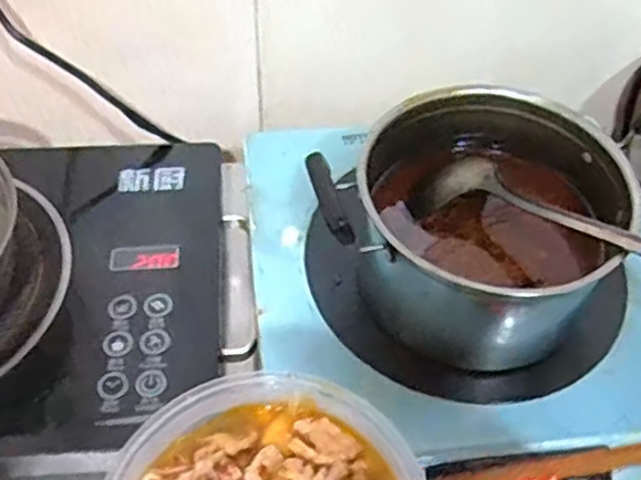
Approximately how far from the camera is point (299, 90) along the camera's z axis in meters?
0.725

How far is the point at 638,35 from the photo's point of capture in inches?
29.26

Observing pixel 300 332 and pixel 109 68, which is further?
pixel 109 68

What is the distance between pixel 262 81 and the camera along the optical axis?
2.337 ft

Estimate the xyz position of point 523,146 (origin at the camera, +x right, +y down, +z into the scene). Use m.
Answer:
(0.153, -0.070, 0.550)

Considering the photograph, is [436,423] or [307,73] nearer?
[436,423]

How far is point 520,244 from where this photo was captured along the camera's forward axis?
53.0 centimetres

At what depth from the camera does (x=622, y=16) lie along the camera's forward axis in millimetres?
724

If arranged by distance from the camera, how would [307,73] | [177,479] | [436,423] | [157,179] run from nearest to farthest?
1. [177,479]
2. [436,423]
3. [157,179]
4. [307,73]

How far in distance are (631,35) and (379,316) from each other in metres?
0.428

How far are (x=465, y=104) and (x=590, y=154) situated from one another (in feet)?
0.320

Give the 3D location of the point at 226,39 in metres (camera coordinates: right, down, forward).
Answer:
(-0.087, -0.185, 0.676)

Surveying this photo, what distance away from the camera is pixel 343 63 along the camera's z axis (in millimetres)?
708

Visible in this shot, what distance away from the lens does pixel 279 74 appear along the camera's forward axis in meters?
0.709

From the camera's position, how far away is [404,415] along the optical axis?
49.7 centimetres

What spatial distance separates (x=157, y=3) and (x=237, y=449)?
435 millimetres

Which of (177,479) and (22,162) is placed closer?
(177,479)

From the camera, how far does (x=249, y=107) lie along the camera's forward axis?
2.397 feet

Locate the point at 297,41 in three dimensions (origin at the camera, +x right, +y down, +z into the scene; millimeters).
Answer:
(-22, -185, 683)

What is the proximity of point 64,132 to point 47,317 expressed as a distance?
238 millimetres

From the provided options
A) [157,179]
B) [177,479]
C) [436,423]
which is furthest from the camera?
[157,179]

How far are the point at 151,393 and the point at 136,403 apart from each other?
11 mm

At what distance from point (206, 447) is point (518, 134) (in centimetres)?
33.4
